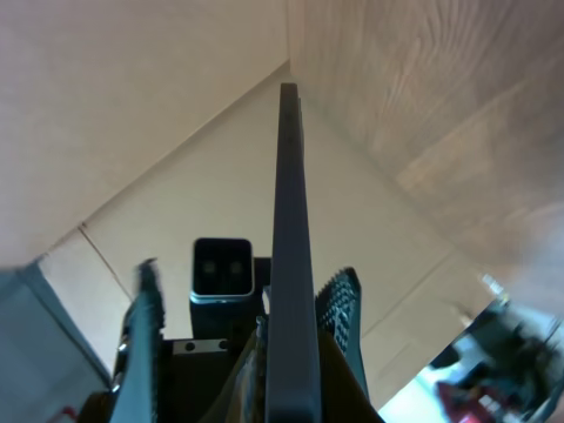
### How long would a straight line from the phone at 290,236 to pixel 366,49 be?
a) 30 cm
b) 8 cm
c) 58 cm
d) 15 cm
c

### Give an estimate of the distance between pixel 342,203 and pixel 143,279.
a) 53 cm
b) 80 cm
b

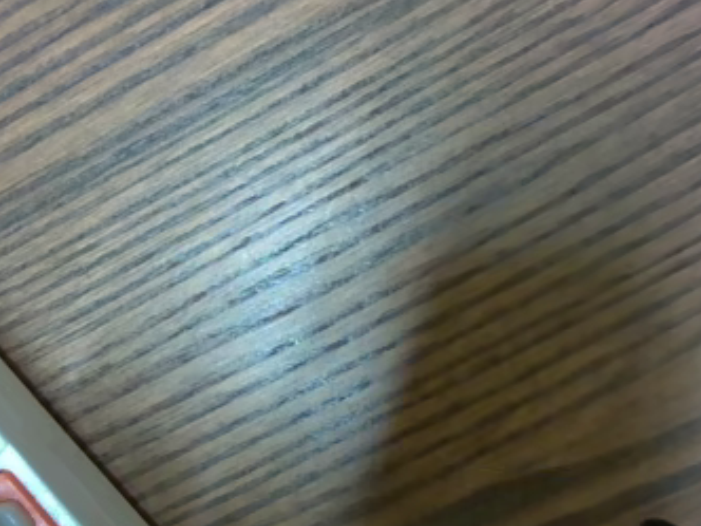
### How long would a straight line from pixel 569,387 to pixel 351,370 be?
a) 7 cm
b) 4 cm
b

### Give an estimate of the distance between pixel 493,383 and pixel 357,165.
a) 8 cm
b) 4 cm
b

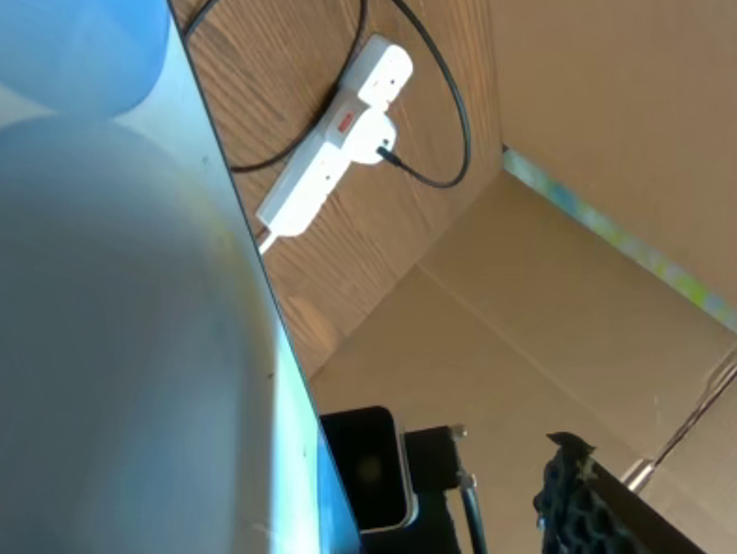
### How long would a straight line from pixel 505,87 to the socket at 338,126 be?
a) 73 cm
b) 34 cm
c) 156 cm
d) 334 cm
b

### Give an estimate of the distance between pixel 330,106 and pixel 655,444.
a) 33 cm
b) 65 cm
b

